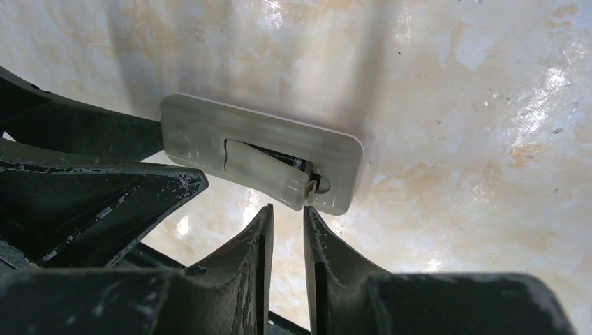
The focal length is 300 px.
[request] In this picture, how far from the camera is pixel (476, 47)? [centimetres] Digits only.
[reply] 13
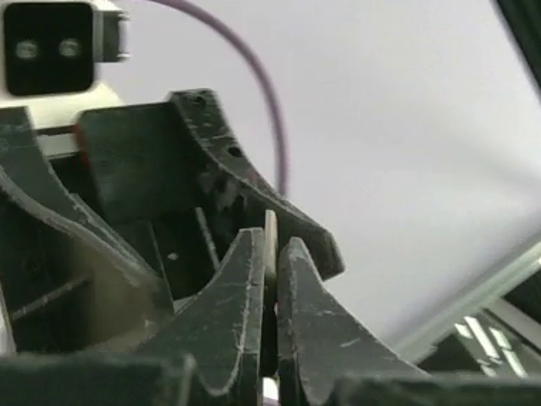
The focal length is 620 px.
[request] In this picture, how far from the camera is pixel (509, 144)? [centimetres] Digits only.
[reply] 86
